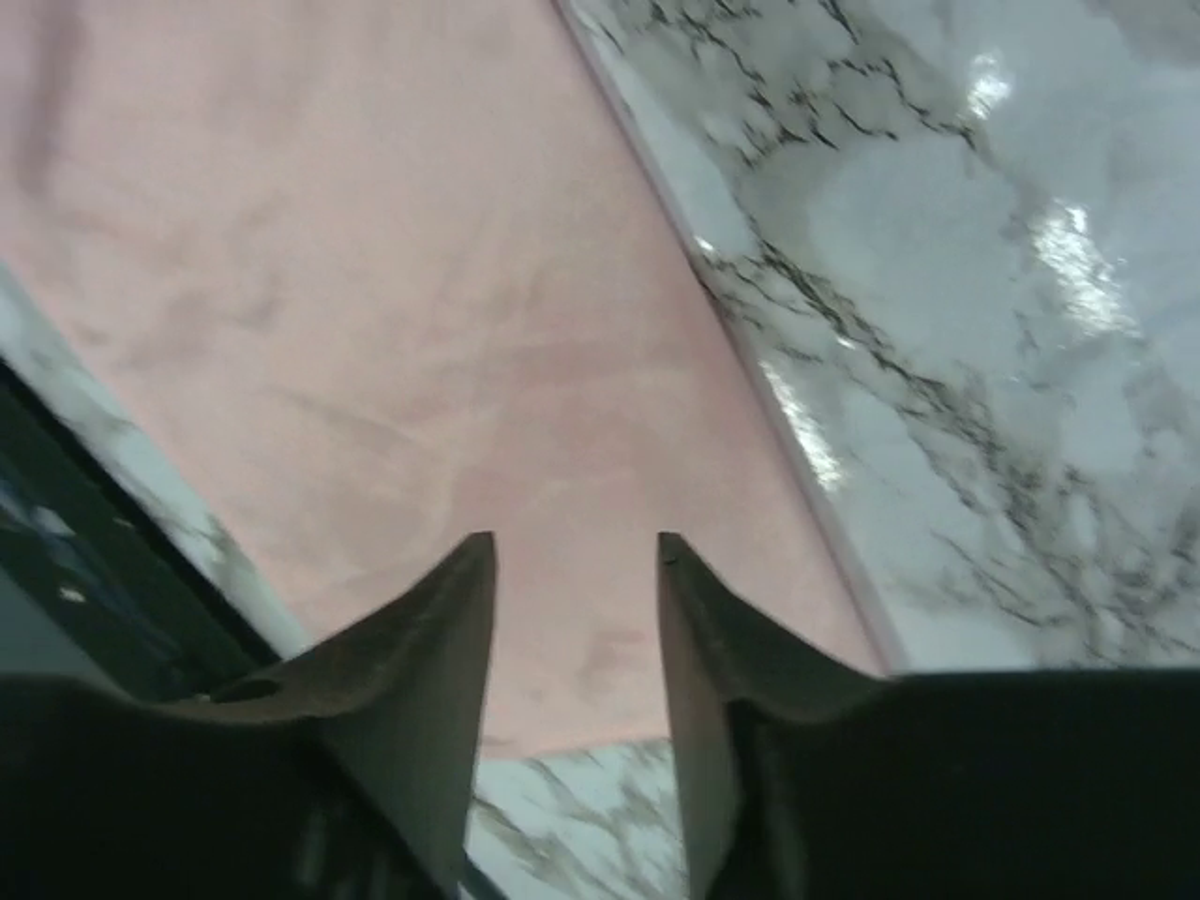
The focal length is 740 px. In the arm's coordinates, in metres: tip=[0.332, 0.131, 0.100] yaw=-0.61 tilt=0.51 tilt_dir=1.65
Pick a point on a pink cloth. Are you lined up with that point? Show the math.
Pink cloth: at (357, 244)
Going straight down, the gripper lands at: (678, 395)
Gap right in the image ≈ -0.105 m
Gap up in the image ≈ 0.038 m
Image right, in the arm's axes = (cos(yaw), sin(yaw)) = (cos(-0.61), sin(-0.61)) = (0.820, -0.573)
Image up, in the arm's axes = (-sin(yaw), cos(yaw)) = (0.573, 0.820)
Move = gap right × image right + gap up × image up = -0.105 × (0.820, -0.573) + 0.038 × (0.573, 0.820) = (-0.064, 0.091) m
New position = tip + move = (0.332, 0.131) + (-0.064, 0.091) = (0.268, 0.222) m
Length of the move = √((-0.064)² + 0.091²) = 0.111 m
Lined up (within 0.02 m)? 0.111 ≥ 0.02, so no
